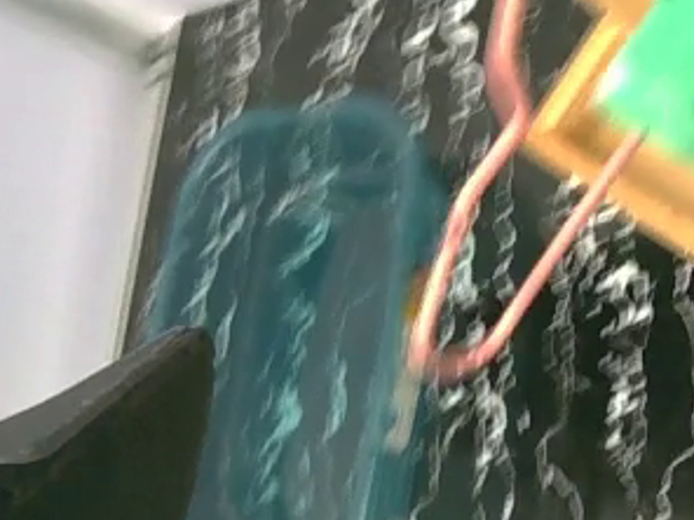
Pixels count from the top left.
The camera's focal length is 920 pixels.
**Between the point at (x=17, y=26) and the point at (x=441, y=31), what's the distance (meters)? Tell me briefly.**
Looks like 0.457 metres.

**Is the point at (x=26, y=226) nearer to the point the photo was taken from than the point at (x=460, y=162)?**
No.

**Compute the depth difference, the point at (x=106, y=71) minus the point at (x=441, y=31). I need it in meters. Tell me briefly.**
0.280 metres farther.

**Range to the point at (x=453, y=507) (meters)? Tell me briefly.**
Maybe 0.633 metres.

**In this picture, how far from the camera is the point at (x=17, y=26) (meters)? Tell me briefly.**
0.956 metres, roughly.

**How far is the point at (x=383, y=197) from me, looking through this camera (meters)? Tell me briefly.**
About 0.747 metres.

